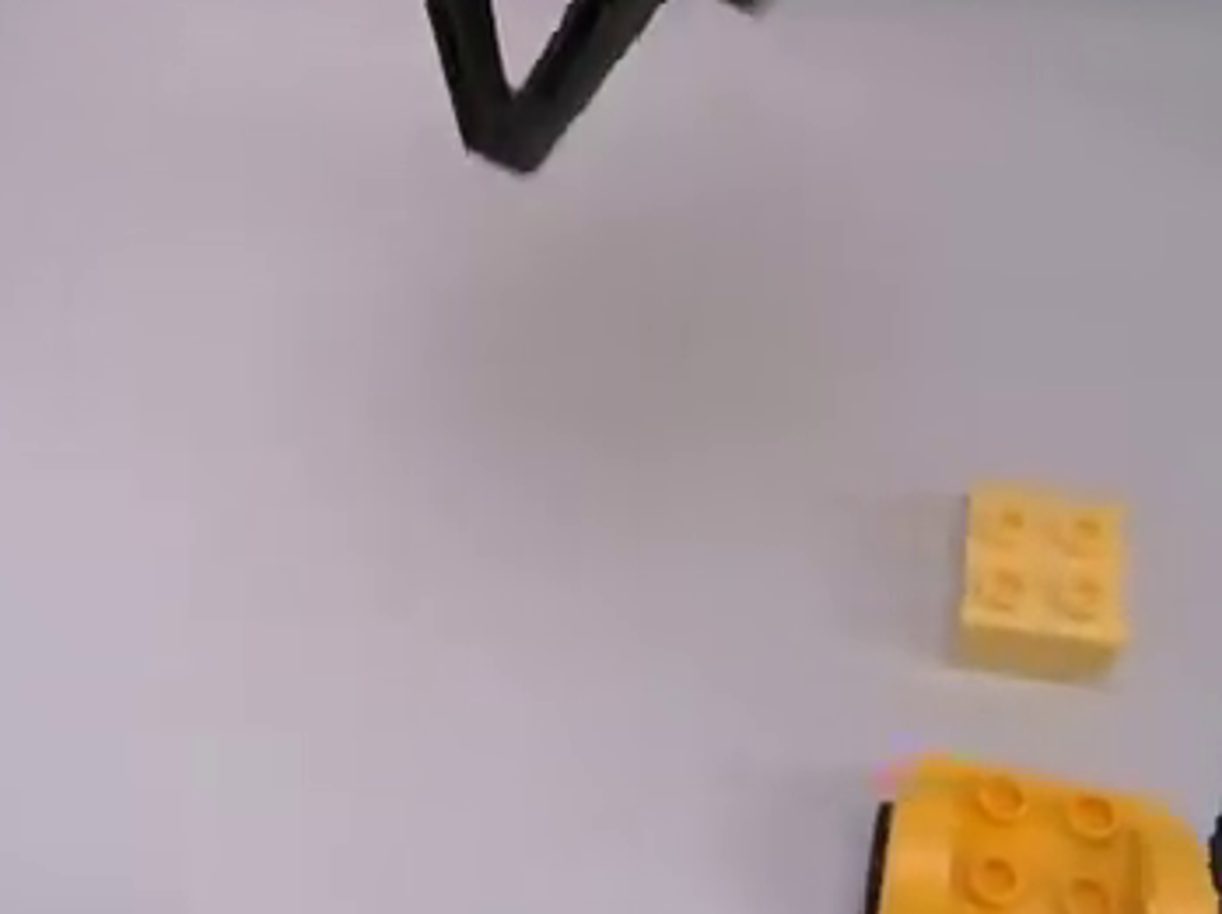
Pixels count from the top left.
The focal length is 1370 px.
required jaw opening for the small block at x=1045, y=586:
3.4 centimeters
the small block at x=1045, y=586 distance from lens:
29.3 centimeters
